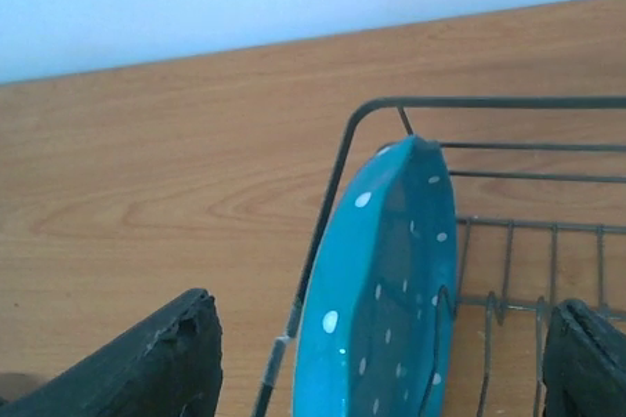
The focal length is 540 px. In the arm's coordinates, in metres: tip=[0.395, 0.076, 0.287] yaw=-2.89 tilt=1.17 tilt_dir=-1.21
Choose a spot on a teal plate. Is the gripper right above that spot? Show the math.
Teal plate: at (380, 220)
Spot straight below the gripper: below the picture
Gap right in the picture ≈ -0.026 m
Gap up in the picture ≈ 0.069 m
Picture right, in the arm's axes = (cos(yaw), sin(yaw)) = (cos(-2.89), sin(-2.89)) = (-0.969, -0.249)
Picture up, in the arm's axes = (-sin(yaw), cos(yaw)) = (0.249, -0.969)
Move = gap right * picture right + gap up * picture up = -0.026 * (-0.969, -0.249) + 0.069 * (0.249, -0.969) = (0.042, -0.060) m
Goal = tip + move = (0.395, 0.076) + (0.042, -0.060) = (0.437, 0.016) m
Length of the move = sqrt(0.042^2 + (-0.060)^2) = 0.073 m
Lined up (within 0.02 m)? 0.073 >= 0.02, so no
